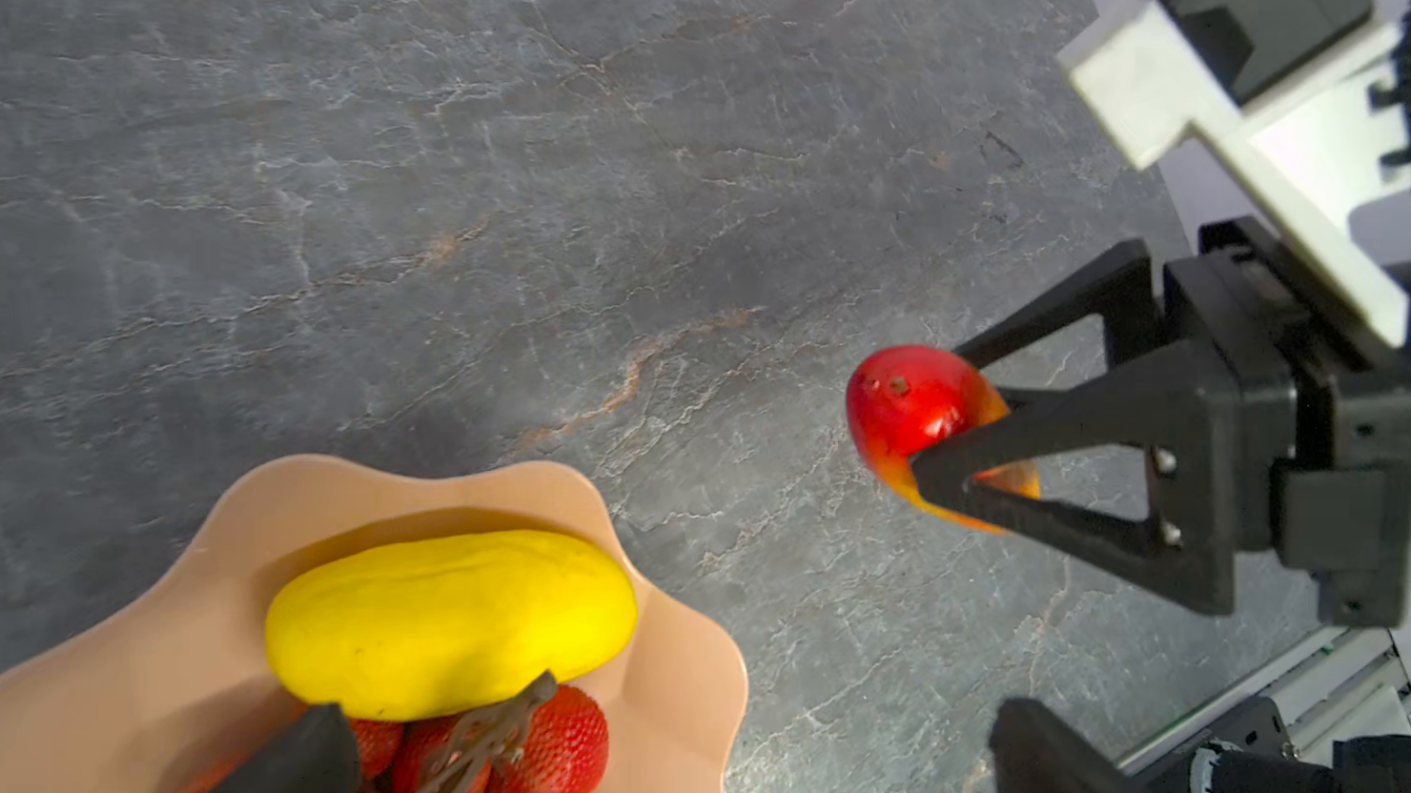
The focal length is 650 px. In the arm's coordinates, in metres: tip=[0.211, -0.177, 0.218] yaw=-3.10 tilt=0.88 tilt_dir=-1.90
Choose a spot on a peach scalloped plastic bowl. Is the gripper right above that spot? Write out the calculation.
Peach scalloped plastic bowl: at (52, 765)
Where the gripper would land: (484, 680)
Error right in the picture ≈ -0.116 m
Error up in the picture ≈ -0.019 m
Picture right, in the arm's axes = (cos(yaw), sin(yaw)) = (cos(-3.10), sin(-3.10)) = (-0.999, -0.042)
Picture up, in the arm's axes = (-sin(yaw), cos(yaw)) = (0.042, -0.999)
Move = error right · picture right + error up · picture up = -0.116 · (-0.999, -0.042) + (-0.019) · (0.042, -0.999) = (0.115, 0.024) m
New position = tip + move = (0.211, -0.177) + (0.115, 0.024) = (0.326, -0.153) m
Distance to move = √(0.115² + 0.024²) = 0.117 m
Lined up (within 0.02 m)? 0.117 ≥ 0.02, so no
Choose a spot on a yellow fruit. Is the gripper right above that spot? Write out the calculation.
Yellow fruit: at (415, 631)
Where the gripper would land: (484, 680)
Error right in the picture ≈ -0.023 m
Error up in the picture ≈ 0.014 m
Picture right, in the arm's axes = (cos(yaw), sin(yaw)) = (cos(-3.10), sin(-3.10)) = (-0.999, -0.042)
Picture up, in the arm's axes = (-sin(yaw), cos(yaw)) = (0.042, -0.999)
Move = error right · picture right + error up · picture up = -0.023 · (-0.999, -0.042) + 0.014 · (0.042, -0.999) = (0.024, -0.013) m
New position = tip + move = (0.211, -0.177) + (0.024, -0.013) = (0.235, -0.190) m
Distance to move = √(0.024² + (-0.013)²) = 0.027 m
Lined up (within 0.02 m)? 0.027 ≥ 0.02, so no
